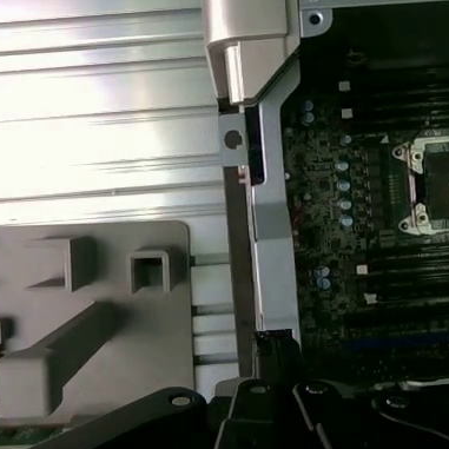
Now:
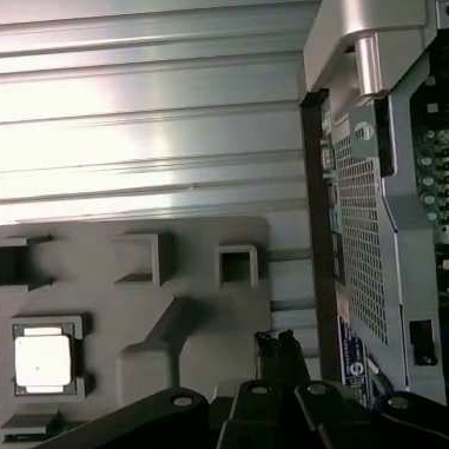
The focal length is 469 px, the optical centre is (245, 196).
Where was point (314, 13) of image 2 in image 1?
hidden
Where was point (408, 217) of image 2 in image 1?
[272, 226]
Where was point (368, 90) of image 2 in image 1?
[235, 98]
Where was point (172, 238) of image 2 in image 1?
[93, 243]
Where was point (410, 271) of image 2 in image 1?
[270, 280]
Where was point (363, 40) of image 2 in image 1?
[230, 49]
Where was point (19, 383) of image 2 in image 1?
out of view
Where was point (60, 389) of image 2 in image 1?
out of view
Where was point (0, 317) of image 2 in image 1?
out of view
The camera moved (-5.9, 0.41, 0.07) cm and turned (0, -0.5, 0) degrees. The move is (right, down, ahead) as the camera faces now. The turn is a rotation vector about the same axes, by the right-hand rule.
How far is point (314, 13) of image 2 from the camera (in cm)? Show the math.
In image 1: hidden, so can't triangulate
Estimated depth ≈ 37.2 cm
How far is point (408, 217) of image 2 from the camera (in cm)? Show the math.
In image 1: (272, 226)
Lens distortion: small
With the camera's turn undone = (272, 226) rotated by (0, 0.5, 0) degrees = (276, 226)
Shift in x = 276 − 408 = -132 px
Pixels from centre = 276 − 245 = 31 px
Depth = (focal length × move right − pixels from centre × move ahead) ÷ shift = (469 × (-5.9) − 31 × 0.07) ÷ (-132) = (-2767.1 − 2.17) ÷ (-132) = -2769.27 ÷ (-132) = 21.0 cm
